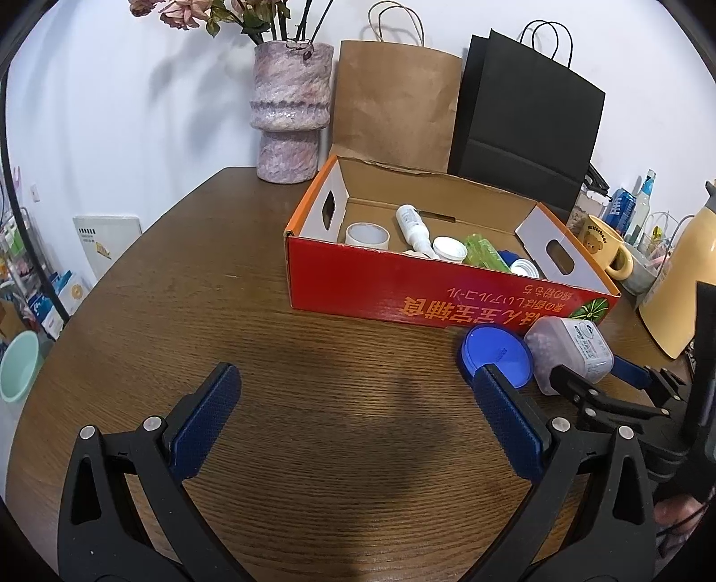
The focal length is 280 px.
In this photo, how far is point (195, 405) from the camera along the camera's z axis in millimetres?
70

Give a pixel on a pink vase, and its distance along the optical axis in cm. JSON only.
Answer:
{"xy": [291, 112], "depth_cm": 33.5}

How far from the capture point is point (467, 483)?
0.415 feet

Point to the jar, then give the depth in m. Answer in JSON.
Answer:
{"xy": [568, 349], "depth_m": 0.163}

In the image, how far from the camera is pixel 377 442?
0.15 metres

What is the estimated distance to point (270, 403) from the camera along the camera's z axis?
6.21 inches

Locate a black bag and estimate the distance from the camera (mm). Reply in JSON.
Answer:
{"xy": [524, 126], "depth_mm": 322}

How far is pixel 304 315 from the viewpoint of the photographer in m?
0.22

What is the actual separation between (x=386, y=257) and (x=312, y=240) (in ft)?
0.16

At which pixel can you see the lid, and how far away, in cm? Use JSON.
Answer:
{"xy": [495, 354], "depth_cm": 18.8}

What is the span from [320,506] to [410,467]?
0.06 m

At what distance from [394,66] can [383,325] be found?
1.299 feet

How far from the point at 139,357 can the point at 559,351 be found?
0.33 metres

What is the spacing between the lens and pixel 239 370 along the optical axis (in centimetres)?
17.1

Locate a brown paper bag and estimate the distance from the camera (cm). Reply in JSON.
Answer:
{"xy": [398, 99], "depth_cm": 36.3}

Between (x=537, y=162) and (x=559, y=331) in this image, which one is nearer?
(x=559, y=331)

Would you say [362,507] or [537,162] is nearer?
[362,507]

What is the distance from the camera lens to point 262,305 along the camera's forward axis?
220mm

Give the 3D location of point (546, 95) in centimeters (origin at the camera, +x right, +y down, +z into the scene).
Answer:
(30.3, -29.9, 28.1)

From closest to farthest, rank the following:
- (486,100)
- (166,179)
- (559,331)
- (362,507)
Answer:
(362,507) < (559,331) < (486,100) < (166,179)

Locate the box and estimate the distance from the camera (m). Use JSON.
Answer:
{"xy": [403, 296], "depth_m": 0.200}

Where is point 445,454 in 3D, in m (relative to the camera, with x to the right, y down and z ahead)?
(0.056, 0.107, 0.142)

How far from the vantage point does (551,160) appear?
0.35 m
